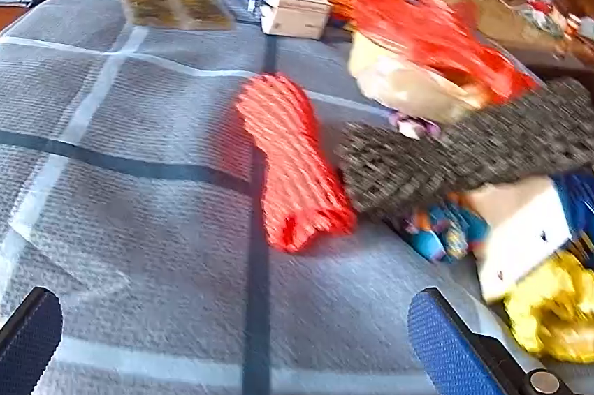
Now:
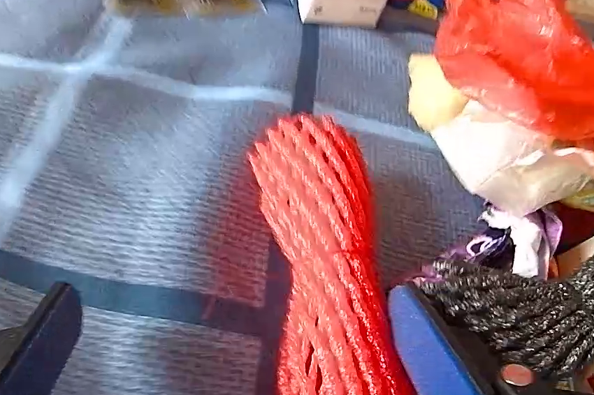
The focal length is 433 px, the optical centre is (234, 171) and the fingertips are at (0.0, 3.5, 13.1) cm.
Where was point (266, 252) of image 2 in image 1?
[250, 152]
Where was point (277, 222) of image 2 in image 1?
[254, 130]
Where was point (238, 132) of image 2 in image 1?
[227, 92]
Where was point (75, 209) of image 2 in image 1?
[126, 128]
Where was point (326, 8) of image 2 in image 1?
[283, 24]
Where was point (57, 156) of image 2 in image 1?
[109, 101]
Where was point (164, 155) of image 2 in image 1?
[180, 104]
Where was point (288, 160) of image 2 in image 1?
[259, 96]
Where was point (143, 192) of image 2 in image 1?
[169, 121]
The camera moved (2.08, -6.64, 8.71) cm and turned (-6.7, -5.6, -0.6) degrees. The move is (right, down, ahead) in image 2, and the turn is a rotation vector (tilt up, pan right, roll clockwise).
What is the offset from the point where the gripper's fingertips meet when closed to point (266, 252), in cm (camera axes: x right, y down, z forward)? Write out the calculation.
Same point in image 1: (250, 152)
Lens distortion: small
With the camera's turn undone = (250, 152) rotated by (6.7, 5.6, 0.6) degrees = (294, 101)
Disparity in y = 101 - 252 = -151 px
Pixels from centre = 101 - 171 = -70 px
Depth = (focal length * move down - pixels from centre * move ahead) / disparity = (433 * (-6.64) - (-70) * 8.71) / (-151) = (-2875.12 - (-609.7)) / (-151) = -2265.42 / (-151) = 15.0 cm
Right of the camera = (x - centre x) * depth / focal length = (266 - 234) * 15.0 / 433 = 1.1 cm
Down from the camera = (y - centre y) * depth / focal length = (252 - 171) * 15.0 / 433 = 2.8 cm
Offset = (right, down, depth) - fingertips = (1.1, 2.8, 15.0) - (0.0, 3.5, 13.1) = (1.1, -0.7, 1.9) cm
Would the fingertips close on that exact spot? no
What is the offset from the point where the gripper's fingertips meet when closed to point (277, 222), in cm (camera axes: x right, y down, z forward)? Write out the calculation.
Same point in image 1: (254, 130)
Lens distortion: small
With the camera's turn undone = (254, 130) rotated by (6.7, 5.6, 0.6) degrees = (298, 78)
Disparity in y = 78 - 222 = -144 px
Pixels from centre = 78 - 171 = -93 px
Depth = (focal length * move down - pixels from centre * move ahead) / disparity = (433 * (-6.64) - (-93) * 8.71) / (-144) = (-2875.12 - (-810.03)) / (-144) = -2065.09 / (-144) = 14.3 cm
Right of the camera = (x - centre x) * depth / focal length = (277 - 234) * 14.3 / 433 = 1.4 cm
Down from the camera = (y - centre y) * depth / focal length = (222 - 171) * 14.3 / 433 = 1.7 cm
Offset = (right, down, depth) - fingertips = (1.4, 1.7, 14.3) - (0.0, 3.5, 13.1) = (1.4, -1.8, 1.2) cm
Would the fingertips close on that exact spot? no
